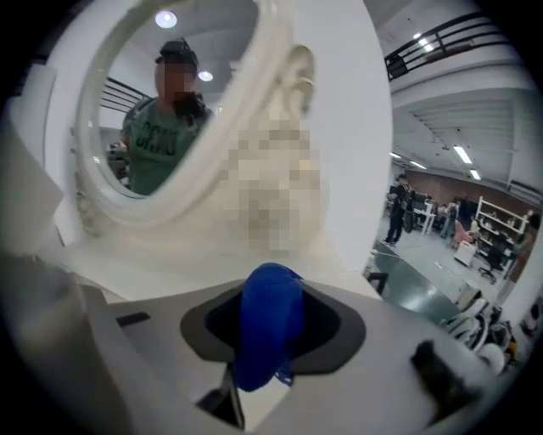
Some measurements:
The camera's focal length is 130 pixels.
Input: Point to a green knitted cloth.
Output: not in frame
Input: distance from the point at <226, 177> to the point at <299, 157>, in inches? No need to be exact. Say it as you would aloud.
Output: four inches
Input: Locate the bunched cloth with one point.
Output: <266, 327>
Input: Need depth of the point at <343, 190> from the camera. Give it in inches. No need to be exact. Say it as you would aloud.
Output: nine inches
